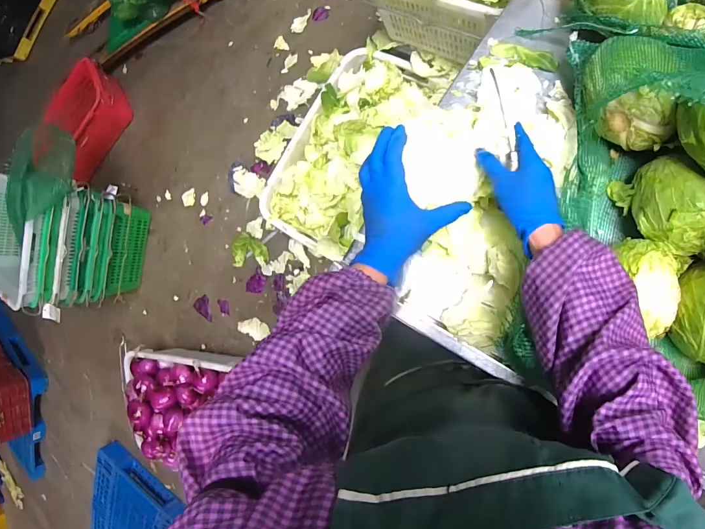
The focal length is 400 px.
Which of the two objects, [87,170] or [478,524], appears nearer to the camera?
[478,524]

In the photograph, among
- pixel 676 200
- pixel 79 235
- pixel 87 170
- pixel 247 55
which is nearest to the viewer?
pixel 676 200

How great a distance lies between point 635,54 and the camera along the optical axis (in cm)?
34.8

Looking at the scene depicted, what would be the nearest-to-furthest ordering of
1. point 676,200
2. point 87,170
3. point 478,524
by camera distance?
point 478,524
point 676,200
point 87,170

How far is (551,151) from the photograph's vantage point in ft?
1.646

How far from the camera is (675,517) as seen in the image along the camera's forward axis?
5.53 inches

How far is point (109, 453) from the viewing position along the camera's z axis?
1622 millimetres

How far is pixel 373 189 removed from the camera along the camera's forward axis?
46.3 cm

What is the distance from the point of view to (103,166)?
1.713 m

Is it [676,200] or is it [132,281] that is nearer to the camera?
[676,200]

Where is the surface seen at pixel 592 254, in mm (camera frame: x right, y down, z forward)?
(228, -11, 333)

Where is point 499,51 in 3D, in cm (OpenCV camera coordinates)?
(21.7, -34.1, 53.4)

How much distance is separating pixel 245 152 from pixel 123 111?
689 mm

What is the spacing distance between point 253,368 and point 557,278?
0.990 feet

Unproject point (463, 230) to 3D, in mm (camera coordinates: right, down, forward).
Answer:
(149, -46, 523)

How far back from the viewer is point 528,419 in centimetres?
35.6

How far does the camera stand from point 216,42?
155.2 cm

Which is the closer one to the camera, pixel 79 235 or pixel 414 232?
pixel 414 232

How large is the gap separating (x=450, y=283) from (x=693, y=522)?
1.426 ft

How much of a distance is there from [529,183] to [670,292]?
22.2cm

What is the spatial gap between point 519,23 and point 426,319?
50.3cm

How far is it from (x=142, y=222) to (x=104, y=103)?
0.558 metres

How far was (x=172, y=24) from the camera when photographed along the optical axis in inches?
61.71
